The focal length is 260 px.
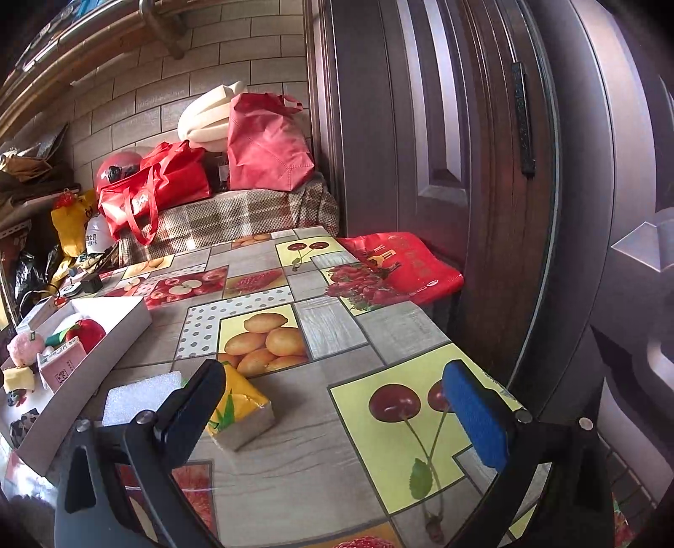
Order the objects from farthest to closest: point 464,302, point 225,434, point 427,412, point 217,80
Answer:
point 217,80 > point 464,302 > point 427,412 > point 225,434

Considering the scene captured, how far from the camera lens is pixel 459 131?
44.7 centimetres

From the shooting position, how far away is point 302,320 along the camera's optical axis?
0.991 feet

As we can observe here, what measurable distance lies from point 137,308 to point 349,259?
35.5 cm

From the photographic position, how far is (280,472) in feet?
0.451

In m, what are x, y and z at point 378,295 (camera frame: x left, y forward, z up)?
(-0.056, 0.328, -0.012)

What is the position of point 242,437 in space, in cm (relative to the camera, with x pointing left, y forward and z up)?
(6.6, 15.6, -10.9)

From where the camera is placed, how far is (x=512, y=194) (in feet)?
0.799

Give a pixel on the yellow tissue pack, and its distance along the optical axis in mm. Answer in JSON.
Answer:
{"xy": [240, 406], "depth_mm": 160}

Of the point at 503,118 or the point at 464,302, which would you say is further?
the point at 464,302

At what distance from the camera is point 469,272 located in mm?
523

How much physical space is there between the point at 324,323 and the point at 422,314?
11.0cm

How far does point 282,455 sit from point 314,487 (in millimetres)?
34

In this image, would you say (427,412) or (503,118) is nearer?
(427,412)

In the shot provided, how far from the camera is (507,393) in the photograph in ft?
0.527

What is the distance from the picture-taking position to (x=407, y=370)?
0.699 ft

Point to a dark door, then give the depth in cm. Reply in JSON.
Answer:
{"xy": [464, 168], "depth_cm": 47.4}

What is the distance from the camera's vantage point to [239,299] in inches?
14.18

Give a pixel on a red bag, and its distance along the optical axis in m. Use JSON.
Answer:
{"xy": [404, 264], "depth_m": 0.647}

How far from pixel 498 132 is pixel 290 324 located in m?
0.349
